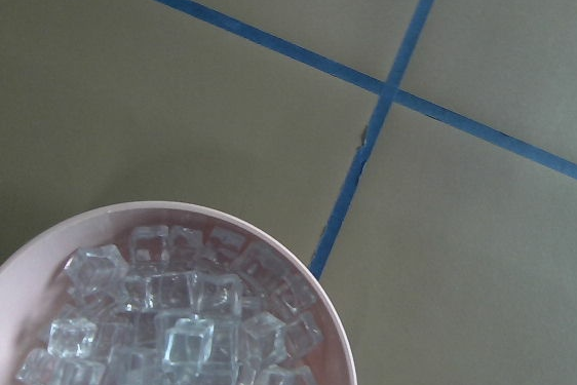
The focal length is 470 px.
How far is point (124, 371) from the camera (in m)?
0.27
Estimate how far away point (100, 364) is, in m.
0.27
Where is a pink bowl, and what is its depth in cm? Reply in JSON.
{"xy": [33, 296], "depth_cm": 26.9}
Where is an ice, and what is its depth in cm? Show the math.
Position in the image: (72, 336)
Endpoints: (49, 337), (93, 337)
Apparent span = 93 - 49 = 44 px
Actual span: about 2.4 cm
Distance from the camera = focal length * actual span / apparent span = 470 * 2.4 / 44 = 25.6 cm
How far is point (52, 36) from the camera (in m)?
0.34
